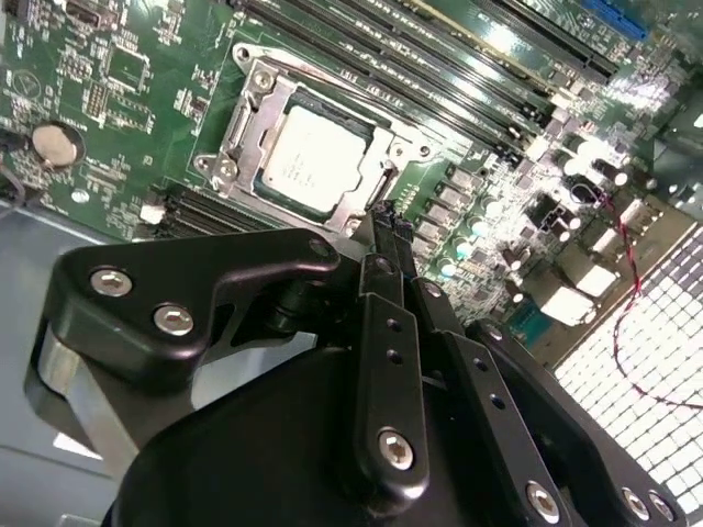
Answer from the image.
Question: The point at (637, 438) is it farther from camera than the point at (363, 389)? Return a boolean.
Answer: true

Question: dist the point at (446, 29) to the point at (36, 210)?
Answer: Approximately 222 mm.

Question: How far apart, point to point, are the point at (218, 212) and the point at (637, 438)?
Answer: About 218 mm, straight-line.

Question: ok so the point at (36, 210) and the point at (446, 29), which one is further away from the camera in this shot
Answer: Looks like the point at (36, 210).

Question: From where this photo was taken, how far away is the point at (89, 127)?
Answer: About 208 mm.

Question: How far away from the viewer does the point at (455, 129) sit?
Answer: Close to 206 mm.

Question: I want to know how far the point at (218, 212) is from the camera.
Answer: About 226 mm.

